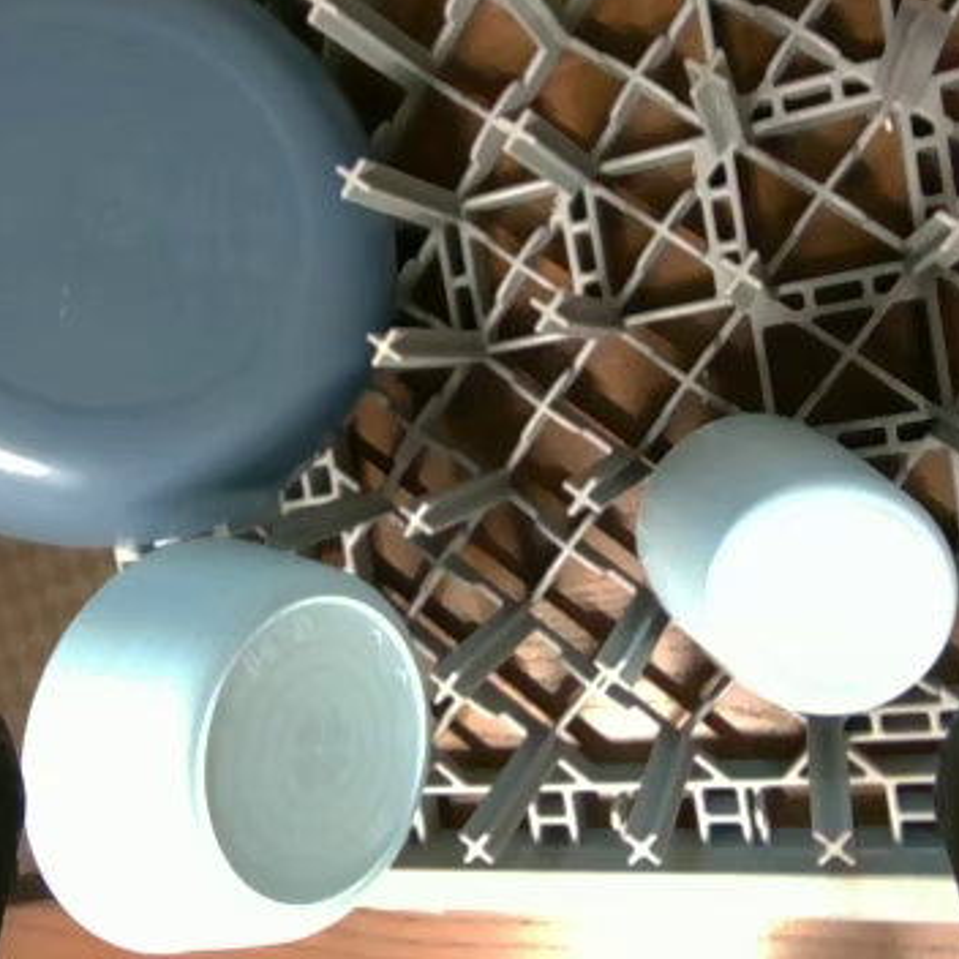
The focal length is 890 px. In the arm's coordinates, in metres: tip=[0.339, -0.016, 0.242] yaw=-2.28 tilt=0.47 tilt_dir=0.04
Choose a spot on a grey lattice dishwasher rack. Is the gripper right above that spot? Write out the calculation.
Grey lattice dishwasher rack: pixel (546, 205)
Going straight down, the gripper lands at: (671, 547)
Gap right in the picture ≈ -0.061 m
Gap up in the picture ≈ 0.108 m
Picture right, in the arm's axes = (cos(yaw), sin(yaw)) = (cos(-2.28), sin(-2.28)) = (-0.651, -0.759)
Picture up, in the arm's axes = (-sin(yaw), cos(yaw)) = (0.759, -0.651)
Move = gap right · picture right + gap up · picture up = -0.061 · (-0.651, -0.759) + 0.108 · (0.759, -0.651) = (0.122, -0.024) m
Goal = tip + move = (0.339, -0.016) + (0.122, -0.024) = (0.461, -0.040) m
Length of the move = √(0.122² + (-0.024)²) = 0.124 m
Lined up (within 0.02 m)? 0.124 ≥ 0.02, so no
